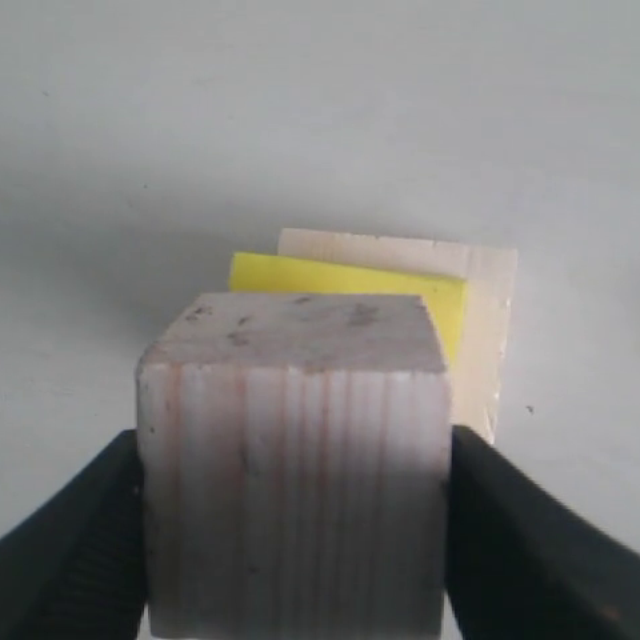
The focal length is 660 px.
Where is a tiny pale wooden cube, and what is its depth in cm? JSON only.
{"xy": [294, 412], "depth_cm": 9.3}
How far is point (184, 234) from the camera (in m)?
0.33
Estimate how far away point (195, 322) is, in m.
0.11
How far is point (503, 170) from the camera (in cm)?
28.8
